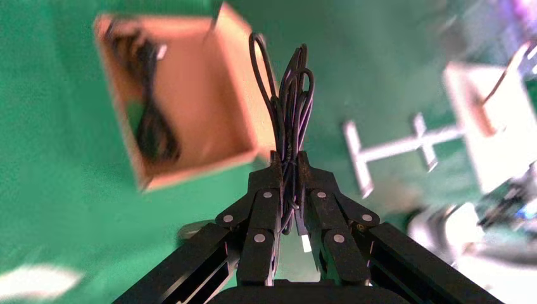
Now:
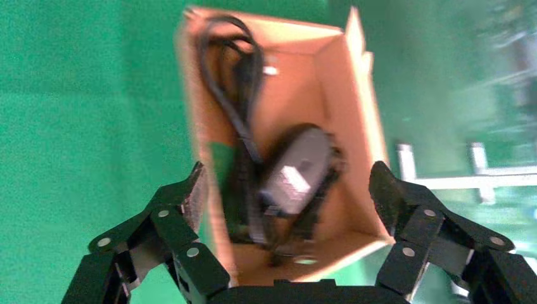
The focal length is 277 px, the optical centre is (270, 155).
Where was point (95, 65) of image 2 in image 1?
[37, 55]
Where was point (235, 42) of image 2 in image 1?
[134, 35]
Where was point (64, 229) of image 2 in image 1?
[27, 151]
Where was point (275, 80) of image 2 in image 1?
[171, 59]
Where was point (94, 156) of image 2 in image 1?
[43, 109]
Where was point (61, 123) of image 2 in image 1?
[18, 90]
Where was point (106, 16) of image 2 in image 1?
[41, 25]
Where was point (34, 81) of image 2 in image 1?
out of view
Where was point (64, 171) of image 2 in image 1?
[24, 118]
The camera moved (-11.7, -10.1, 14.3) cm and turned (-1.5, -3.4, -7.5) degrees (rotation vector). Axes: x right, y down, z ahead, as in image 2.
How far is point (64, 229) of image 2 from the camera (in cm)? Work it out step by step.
In image 1: (27, 151)
Lens distortion: small
With the camera's turn undone = (27, 151) rotated by (1.5, 3.4, 7.5) degrees = (57, 115)
Parallax in y = 115 - 229 = -114 px
Pixels from centre = 115 - 155 = -40 px
Depth = (focal length * move down - pixels from centre * move ahead) / parallax = (277 * (-10.1) - (-40) * 14.3) / (-114) = (-2797.7 - (-572)) / (-114) = -2225.7 / (-114) = 19.5 cm
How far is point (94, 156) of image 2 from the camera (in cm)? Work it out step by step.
In image 1: (43, 109)
Lens distortion: small
With the camera's turn undone = (43, 109) rotated by (1.5, 3.4, 7.5) degrees = (76, 77)
Parallax in y = 77 - 156 = -79 px
Pixels from centre = 77 - 155 = -78 px
Depth = (focal length * move down - pixels from centre * move ahead) / parallax = (277 * (-10.1) - (-78) * 14.3) / (-79) = (-2797.7 - (-1115.4)) / (-79) = -1682.3 / (-79) = 21.3 cm
